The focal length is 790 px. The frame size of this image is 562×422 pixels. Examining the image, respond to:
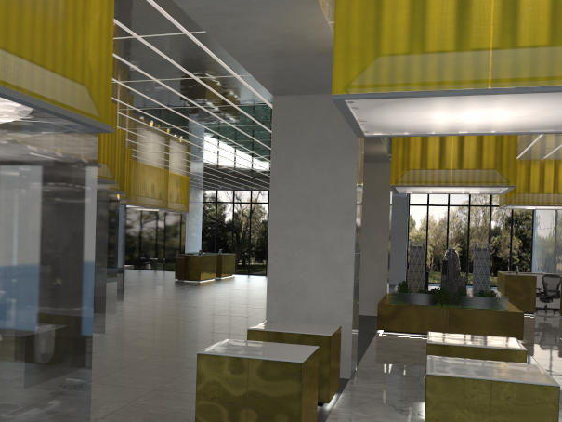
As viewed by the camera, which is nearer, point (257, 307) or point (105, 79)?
point (105, 79)

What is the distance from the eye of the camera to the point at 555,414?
9.16 meters

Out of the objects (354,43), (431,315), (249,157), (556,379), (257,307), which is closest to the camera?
(354,43)

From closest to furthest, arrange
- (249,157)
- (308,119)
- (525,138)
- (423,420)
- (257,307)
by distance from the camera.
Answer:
(423,420) → (308,119) → (525,138) → (257,307) → (249,157)

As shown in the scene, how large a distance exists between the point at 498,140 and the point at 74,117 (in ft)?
53.7

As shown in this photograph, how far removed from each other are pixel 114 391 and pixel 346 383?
14.8ft

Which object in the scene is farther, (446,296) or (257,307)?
(257,307)

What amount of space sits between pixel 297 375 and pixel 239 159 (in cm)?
2513

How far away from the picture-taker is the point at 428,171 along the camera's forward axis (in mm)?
23254

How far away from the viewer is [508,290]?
109 ft

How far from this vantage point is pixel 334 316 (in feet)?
51.3

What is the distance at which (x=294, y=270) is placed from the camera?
15.8 metres

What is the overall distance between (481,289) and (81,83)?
62.0 feet

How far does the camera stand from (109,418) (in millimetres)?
10730

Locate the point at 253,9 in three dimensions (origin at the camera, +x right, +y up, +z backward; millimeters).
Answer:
(-352, 2442, -9965)

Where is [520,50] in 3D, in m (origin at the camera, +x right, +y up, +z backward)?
(2.30, 1.58, -8.79)

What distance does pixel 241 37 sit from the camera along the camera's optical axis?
11.3 metres

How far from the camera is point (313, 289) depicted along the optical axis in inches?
619

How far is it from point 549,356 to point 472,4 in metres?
13.8

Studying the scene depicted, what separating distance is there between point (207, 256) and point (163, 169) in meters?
8.88

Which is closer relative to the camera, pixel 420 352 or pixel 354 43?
pixel 354 43

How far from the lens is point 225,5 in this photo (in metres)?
9.73

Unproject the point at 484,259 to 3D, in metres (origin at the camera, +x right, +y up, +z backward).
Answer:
(5.84, -1.49, -25.77)
